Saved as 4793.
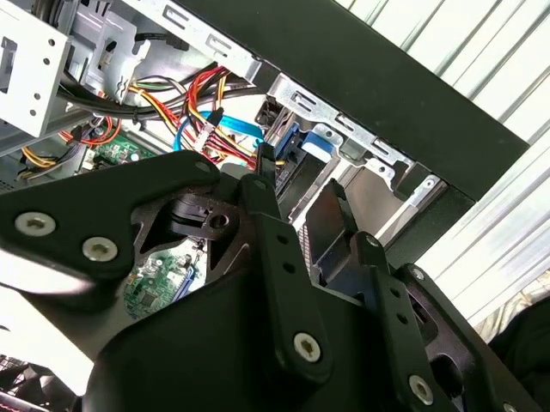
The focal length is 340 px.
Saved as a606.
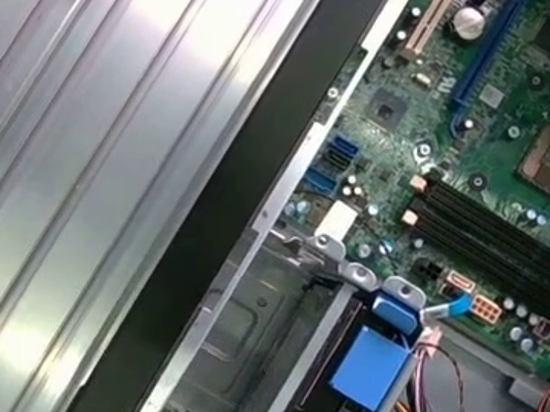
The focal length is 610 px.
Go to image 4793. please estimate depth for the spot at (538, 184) 34.9 cm
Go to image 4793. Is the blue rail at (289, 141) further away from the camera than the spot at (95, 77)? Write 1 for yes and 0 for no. 0
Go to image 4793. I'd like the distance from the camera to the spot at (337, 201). 14.3 cm
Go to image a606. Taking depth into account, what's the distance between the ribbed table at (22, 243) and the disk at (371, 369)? 24.8 cm
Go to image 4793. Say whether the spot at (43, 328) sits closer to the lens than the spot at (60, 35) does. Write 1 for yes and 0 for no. 1
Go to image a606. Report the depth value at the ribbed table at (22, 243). 37.3 cm
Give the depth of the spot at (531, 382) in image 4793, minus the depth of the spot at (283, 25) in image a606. 22.8 cm
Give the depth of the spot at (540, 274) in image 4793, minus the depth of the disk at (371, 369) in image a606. 17.2 cm
